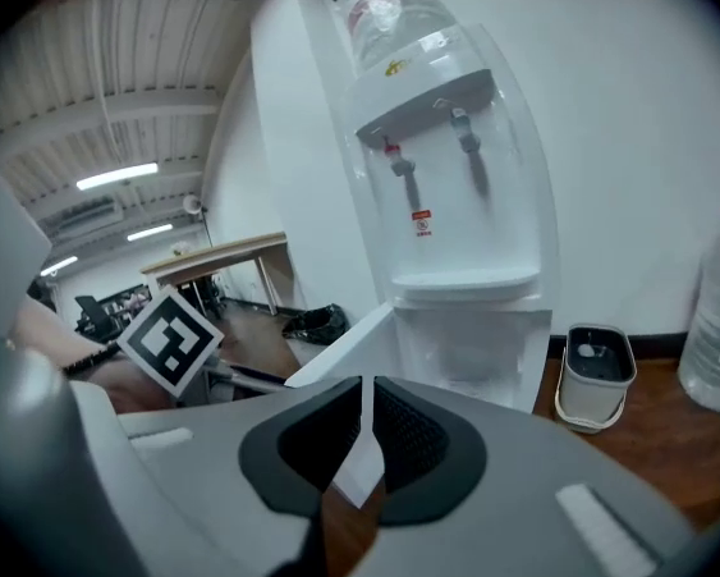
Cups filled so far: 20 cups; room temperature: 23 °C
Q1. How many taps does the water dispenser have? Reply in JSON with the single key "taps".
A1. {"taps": 2}

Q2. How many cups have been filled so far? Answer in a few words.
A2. 20 cups

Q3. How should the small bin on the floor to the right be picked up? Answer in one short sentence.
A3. Lift it by its handle and keep it upright so nothing inside spills.

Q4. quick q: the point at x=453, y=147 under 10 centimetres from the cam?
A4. No

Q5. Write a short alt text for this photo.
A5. Gripper in front of an office water cooler

